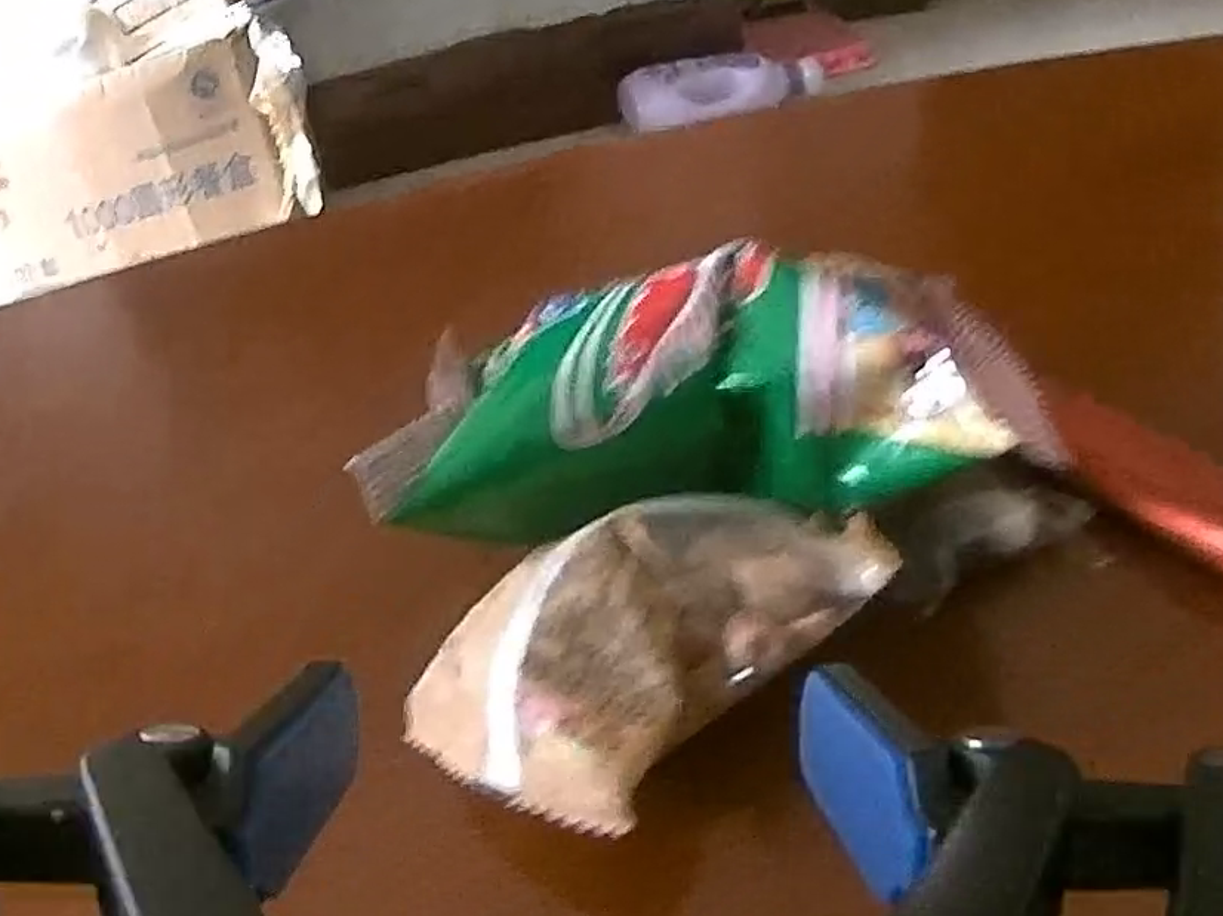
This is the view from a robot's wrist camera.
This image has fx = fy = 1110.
- Which half of the frame is the better place to drop a tool that must not touch the part of the green snack bag at pixel (825, 385), right or left?
= left
- To bring the green snack bag at pixel (825, 385) to the middle of the view, should the image content be dragged left or right?
= left
